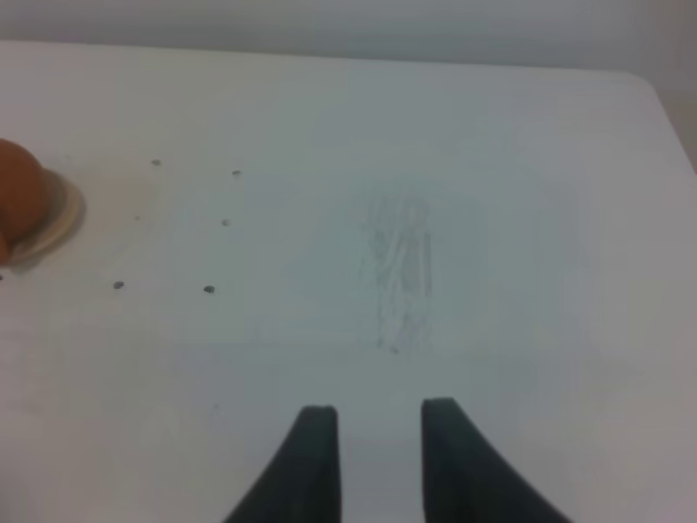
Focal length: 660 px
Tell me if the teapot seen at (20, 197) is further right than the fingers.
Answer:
No
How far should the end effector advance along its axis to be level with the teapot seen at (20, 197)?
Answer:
363 mm
